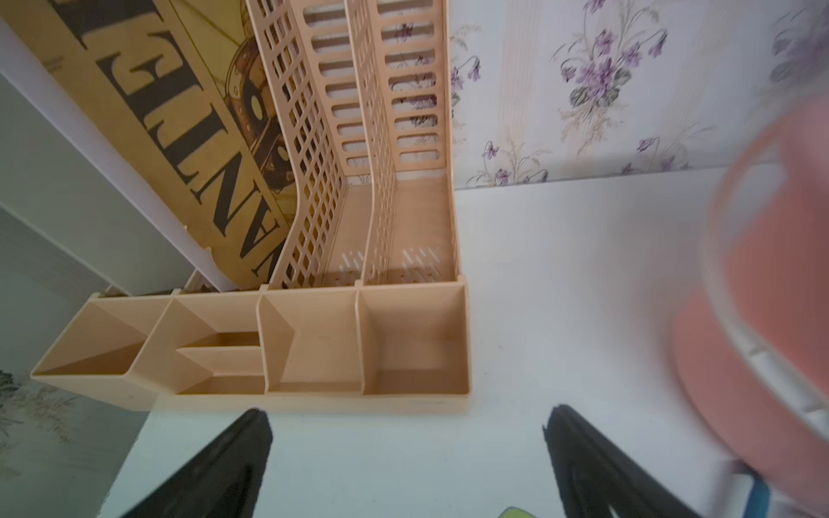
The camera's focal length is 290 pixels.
fingertips to the pink bucket at 752,322, forward component along the tool axis only, in centimetres? No need to be exact. Tell me briefly.
Answer:
7 cm from the fingertips.
side-to-side offset of the pink bucket at 752,322 from fingertips
I need it in centimetres. No need to be exact. Answer in a sentence.
Answer:
That's 19 cm to the right.
